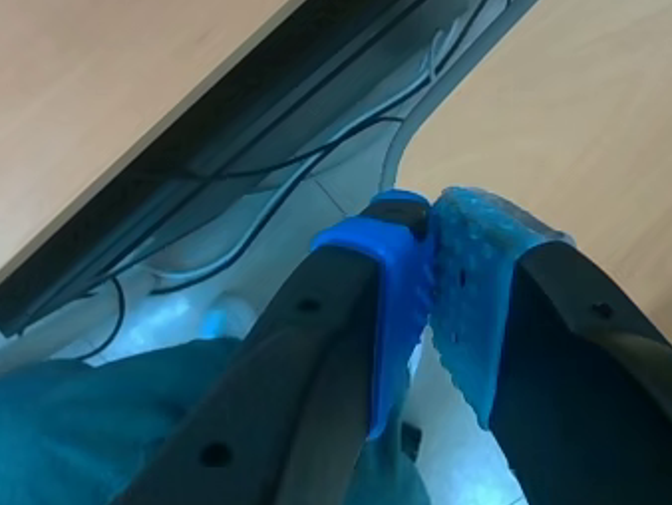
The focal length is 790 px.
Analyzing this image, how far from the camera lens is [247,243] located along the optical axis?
1.158 metres

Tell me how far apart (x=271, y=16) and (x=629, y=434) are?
343mm

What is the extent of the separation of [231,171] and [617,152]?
372 millimetres

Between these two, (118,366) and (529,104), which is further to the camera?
(118,366)

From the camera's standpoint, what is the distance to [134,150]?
16.70 inches

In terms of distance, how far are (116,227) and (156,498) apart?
55.4 centimetres

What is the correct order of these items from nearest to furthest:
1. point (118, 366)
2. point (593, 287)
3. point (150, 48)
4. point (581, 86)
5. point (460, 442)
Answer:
point (593, 287)
point (581, 86)
point (150, 48)
point (118, 366)
point (460, 442)

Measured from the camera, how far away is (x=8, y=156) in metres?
0.426

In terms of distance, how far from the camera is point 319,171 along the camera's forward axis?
112.2cm

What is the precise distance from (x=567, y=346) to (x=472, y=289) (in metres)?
0.029

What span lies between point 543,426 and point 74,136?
37.0cm

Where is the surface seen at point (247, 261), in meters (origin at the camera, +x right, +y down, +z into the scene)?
(-0.130, 0.012, 1.167)

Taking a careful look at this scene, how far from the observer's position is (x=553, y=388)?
3.75 inches

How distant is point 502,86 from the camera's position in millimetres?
358

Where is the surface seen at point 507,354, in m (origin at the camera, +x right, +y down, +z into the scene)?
(0.024, 0.014, 0.108)

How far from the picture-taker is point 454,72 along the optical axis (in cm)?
36.5

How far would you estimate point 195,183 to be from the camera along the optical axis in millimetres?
617

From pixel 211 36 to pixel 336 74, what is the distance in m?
0.249

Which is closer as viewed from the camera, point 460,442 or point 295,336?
point 295,336

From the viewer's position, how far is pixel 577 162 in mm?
360

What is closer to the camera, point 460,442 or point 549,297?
point 549,297

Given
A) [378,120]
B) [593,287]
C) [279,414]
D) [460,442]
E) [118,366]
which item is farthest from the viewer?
[460,442]

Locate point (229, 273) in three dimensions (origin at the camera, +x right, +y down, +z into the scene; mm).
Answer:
(-157, 30, 1174)
